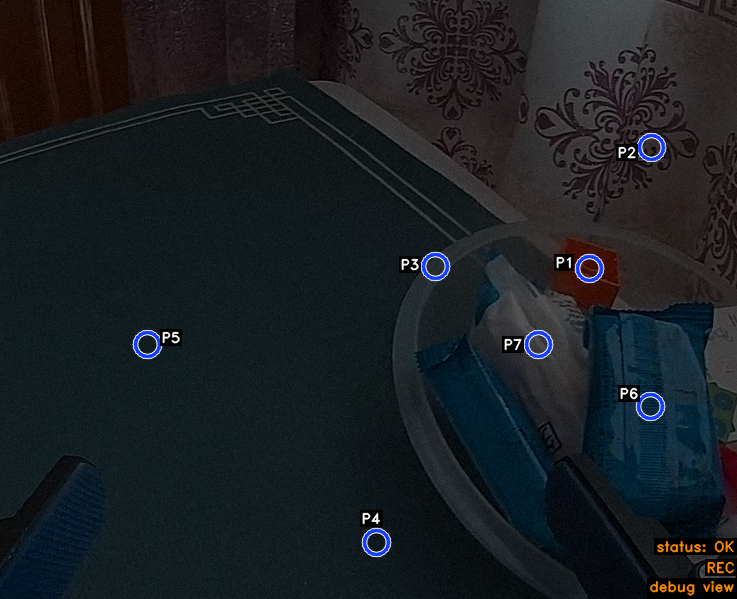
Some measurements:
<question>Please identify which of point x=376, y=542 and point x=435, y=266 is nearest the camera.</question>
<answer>Point x=376, y=542.</answer>
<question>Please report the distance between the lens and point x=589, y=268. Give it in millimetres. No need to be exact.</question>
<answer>260 millimeters.</answer>
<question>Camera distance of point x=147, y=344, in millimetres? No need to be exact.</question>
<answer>244 millimeters.</answer>
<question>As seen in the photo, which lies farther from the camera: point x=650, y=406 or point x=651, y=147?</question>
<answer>Point x=651, y=147.</answer>
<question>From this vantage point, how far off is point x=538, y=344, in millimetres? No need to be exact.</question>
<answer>207 millimeters.</answer>
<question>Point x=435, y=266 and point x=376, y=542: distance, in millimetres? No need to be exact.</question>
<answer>125 millimeters.</answer>
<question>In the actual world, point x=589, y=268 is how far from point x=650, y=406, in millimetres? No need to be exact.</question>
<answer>116 millimeters.</answer>
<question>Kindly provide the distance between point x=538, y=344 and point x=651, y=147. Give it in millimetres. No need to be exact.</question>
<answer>234 millimeters.</answer>
